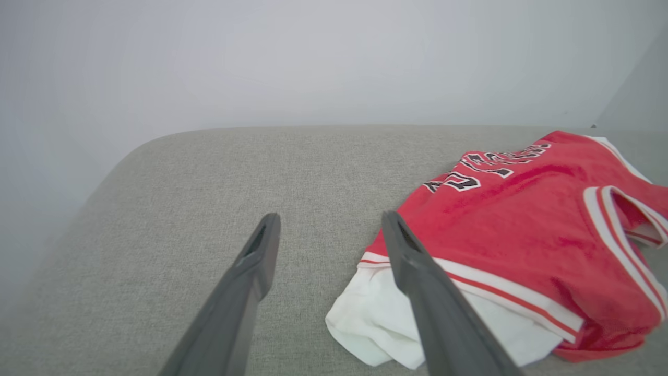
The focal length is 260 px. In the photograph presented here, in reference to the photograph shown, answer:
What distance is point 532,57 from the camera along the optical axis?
0.52m

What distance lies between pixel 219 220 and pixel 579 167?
0.35 meters

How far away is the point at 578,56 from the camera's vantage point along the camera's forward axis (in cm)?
52.8

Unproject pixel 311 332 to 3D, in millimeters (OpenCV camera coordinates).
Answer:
(-14, 110, 186)

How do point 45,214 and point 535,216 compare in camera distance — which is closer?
point 535,216

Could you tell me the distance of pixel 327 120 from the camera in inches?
22.25

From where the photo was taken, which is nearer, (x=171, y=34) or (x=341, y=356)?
(x=341, y=356)

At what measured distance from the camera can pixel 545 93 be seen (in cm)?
57.7

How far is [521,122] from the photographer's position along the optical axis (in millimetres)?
622

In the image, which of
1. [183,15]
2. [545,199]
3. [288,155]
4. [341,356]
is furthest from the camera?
[183,15]

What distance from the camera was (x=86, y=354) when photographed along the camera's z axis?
180 millimetres

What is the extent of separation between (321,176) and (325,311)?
0.516ft

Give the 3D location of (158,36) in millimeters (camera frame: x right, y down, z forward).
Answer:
(-298, -251, 437)

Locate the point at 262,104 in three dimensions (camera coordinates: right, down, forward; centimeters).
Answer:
(-14.0, -15.6, 53.0)

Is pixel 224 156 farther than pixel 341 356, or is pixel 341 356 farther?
pixel 224 156

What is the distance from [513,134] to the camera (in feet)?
1.33

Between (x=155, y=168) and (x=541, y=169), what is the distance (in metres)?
0.45

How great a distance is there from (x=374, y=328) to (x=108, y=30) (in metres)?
0.60

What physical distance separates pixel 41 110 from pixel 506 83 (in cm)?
98.4

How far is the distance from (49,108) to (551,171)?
33.05 inches

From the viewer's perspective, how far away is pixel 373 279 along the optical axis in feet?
0.65

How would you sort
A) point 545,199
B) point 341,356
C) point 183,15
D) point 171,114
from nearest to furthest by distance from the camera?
point 341,356 < point 545,199 < point 183,15 < point 171,114

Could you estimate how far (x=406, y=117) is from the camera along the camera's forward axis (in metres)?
0.58
